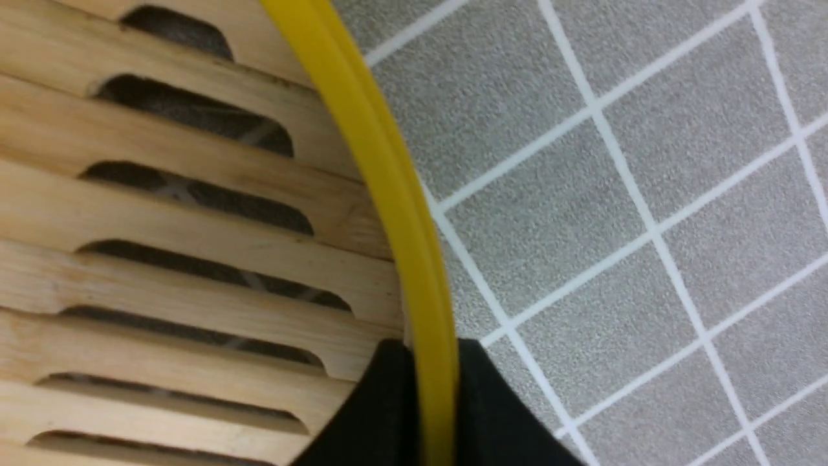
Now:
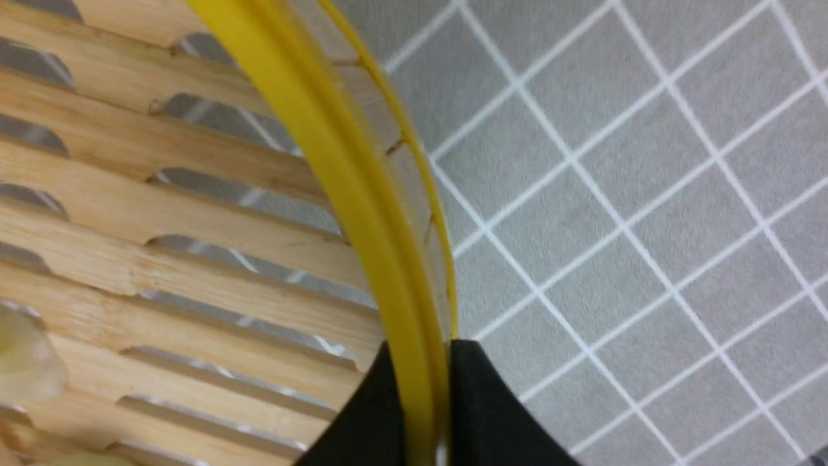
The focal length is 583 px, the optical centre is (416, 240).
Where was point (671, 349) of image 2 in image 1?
[685, 429]
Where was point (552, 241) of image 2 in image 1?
[543, 244]
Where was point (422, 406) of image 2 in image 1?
moved
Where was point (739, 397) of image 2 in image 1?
out of view
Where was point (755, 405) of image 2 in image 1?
out of view
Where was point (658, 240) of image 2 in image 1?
[699, 258]
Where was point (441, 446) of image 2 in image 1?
moved
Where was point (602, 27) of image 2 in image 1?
out of view
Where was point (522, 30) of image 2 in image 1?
out of view
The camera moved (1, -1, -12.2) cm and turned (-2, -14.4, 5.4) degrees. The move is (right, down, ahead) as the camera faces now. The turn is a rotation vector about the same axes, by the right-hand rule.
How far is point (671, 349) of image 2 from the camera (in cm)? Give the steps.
In image 1: (685, 429)
Lens distortion: small
Corrected for the turn = (685, 429) rotated by (2, 14.4, -5.4) degrees = (906, 400)
Parallax in x = 906 - 671 = 235 px
Pixels from centre = 906 - 416 = 490 px
Depth = (focal length * move right - pixels from centre * move ahead) / parallax = (583 * 1 - 490 * (-12.2)) / 235 = (583 - (-5978)) / 235 = 6561 / 235 = 27.9 cm
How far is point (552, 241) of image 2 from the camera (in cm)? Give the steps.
In image 1: (543, 244)
Lens distortion: small
Corrected for the turn = (543, 244) rotated by (2, 14.4, -5.4) degrees = (708, 203)
Parallax in x = 708 - 552 = 156 px
Pixels from centre = 708 - 416 = 292 px
Depth = (focal length * move right - pixels from centre * move ahead) / parallax = (583 * 1 - 292 * (-12.2)) / 156 = (583 - (-3562.4)) / 156 = 4145.4 / 156 = 26.6 cm
